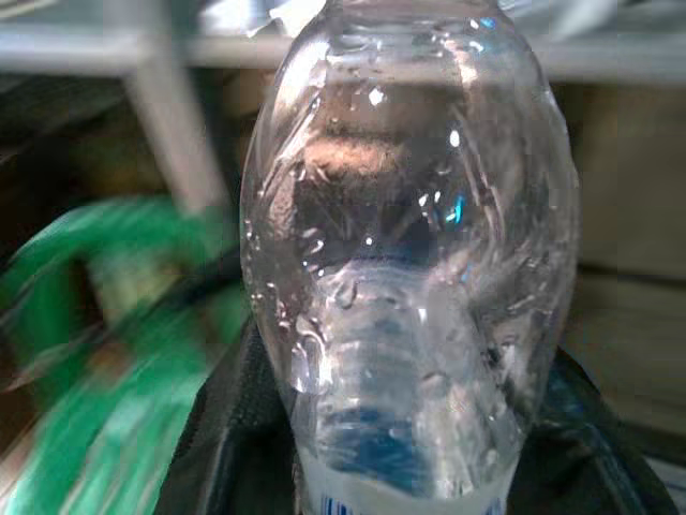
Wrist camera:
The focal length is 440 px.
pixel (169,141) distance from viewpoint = 502 millimeters
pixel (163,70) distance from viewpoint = 451 millimeters
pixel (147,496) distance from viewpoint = 586 millimeters
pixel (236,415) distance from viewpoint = 59 millimeters
